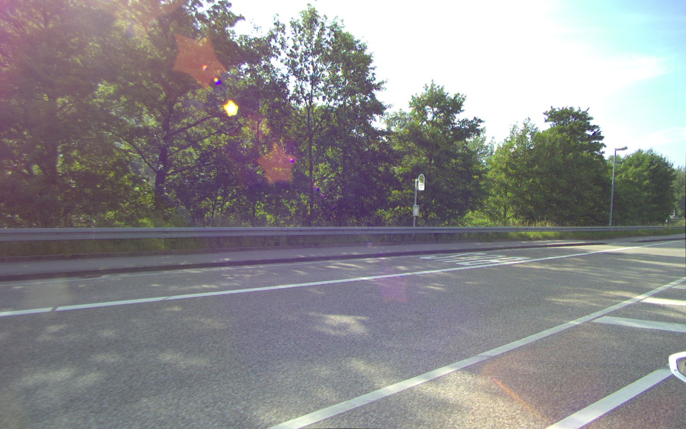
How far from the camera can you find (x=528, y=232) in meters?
22.0

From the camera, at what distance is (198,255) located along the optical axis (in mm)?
10791

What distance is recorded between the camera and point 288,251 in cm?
1251

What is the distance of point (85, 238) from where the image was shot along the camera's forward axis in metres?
10.1

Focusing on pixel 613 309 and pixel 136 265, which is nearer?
pixel 613 309

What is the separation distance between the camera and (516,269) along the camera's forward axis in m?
10.5

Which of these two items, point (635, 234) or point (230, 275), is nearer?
point (230, 275)

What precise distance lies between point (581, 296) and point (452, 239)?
446 inches

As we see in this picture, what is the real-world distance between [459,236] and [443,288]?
11.8 meters

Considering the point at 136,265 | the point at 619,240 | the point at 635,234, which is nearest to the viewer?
the point at 136,265

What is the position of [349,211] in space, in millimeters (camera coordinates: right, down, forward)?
(253, -322, 20807)

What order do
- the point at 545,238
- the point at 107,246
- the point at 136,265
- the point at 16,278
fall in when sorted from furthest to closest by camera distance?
1. the point at 545,238
2. the point at 107,246
3. the point at 136,265
4. the point at 16,278

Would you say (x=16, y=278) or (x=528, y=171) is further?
(x=528, y=171)

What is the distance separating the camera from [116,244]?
10306 mm

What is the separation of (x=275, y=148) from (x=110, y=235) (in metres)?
12.5

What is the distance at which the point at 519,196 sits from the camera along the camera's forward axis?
93.9 feet

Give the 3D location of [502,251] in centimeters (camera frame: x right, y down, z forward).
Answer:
(706, 146, 1583)

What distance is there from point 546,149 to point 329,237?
23.3 m

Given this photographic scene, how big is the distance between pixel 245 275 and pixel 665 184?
6111 cm

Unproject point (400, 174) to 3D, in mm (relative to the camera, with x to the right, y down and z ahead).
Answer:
(3139, -2329, 20208)

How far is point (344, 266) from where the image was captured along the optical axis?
10.2 meters

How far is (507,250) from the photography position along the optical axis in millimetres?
16254

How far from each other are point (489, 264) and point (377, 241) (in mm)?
5168
